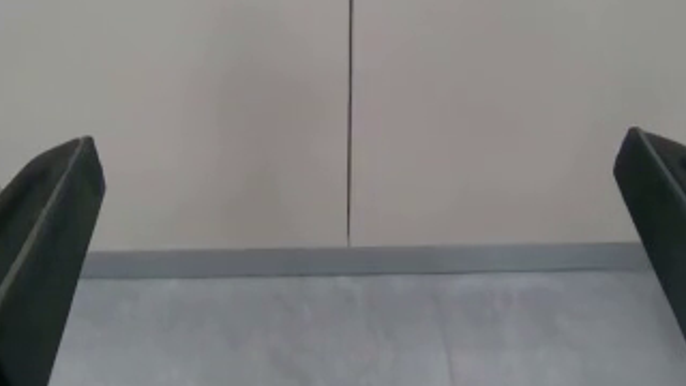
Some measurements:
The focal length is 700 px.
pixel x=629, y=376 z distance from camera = 87.3cm
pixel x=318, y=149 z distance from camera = 76.8cm
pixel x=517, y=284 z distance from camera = 98.9cm
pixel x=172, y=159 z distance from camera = 76.4cm
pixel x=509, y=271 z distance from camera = 100.6cm
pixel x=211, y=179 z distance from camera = 78.7cm
